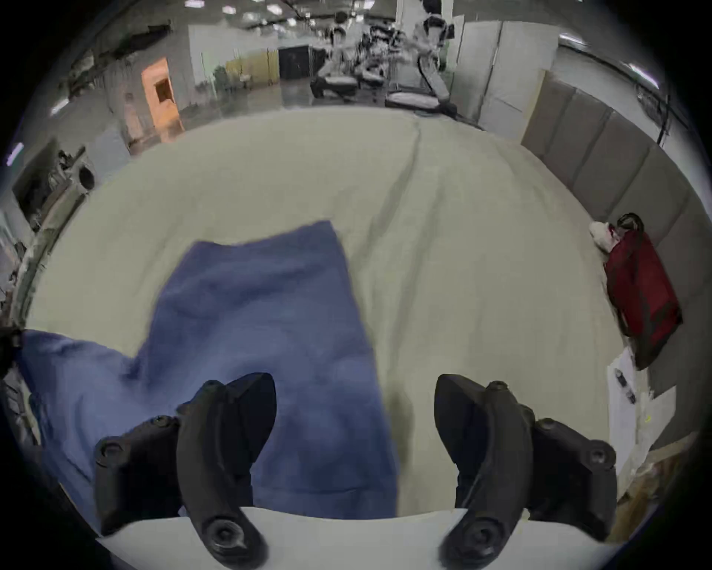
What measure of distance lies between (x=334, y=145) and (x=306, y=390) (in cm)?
36.3

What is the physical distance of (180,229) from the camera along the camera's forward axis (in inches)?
7.67

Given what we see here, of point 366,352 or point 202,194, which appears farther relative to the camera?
point 202,194

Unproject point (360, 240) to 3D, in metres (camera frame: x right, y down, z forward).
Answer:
(0.004, -0.042, 0.193)

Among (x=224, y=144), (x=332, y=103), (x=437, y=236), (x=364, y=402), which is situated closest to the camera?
(x=364, y=402)

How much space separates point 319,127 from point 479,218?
1.257 feet

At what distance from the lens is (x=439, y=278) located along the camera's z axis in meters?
0.176

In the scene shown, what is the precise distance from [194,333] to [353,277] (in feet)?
0.466

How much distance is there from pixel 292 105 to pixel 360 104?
3.380 ft

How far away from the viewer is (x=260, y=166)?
0.270 meters

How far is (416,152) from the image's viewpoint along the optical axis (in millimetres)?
317

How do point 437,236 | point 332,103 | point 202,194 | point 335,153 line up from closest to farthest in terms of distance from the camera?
point 437,236 < point 202,194 < point 335,153 < point 332,103

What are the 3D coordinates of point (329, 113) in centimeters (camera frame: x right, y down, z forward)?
(-7.5, -47.6, 45.5)

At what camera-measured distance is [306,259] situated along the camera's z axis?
0.175m

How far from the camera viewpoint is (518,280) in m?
0.182

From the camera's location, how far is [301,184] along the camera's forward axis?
241 millimetres

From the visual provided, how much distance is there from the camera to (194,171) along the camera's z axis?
0.278 meters

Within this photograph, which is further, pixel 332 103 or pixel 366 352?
pixel 332 103

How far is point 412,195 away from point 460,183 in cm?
10.3

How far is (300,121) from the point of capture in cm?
40.7

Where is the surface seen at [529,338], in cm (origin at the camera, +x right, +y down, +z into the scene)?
(16.2, 5.0, 14.9)

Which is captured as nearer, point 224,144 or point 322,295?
point 322,295

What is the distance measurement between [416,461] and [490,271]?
181 millimetres
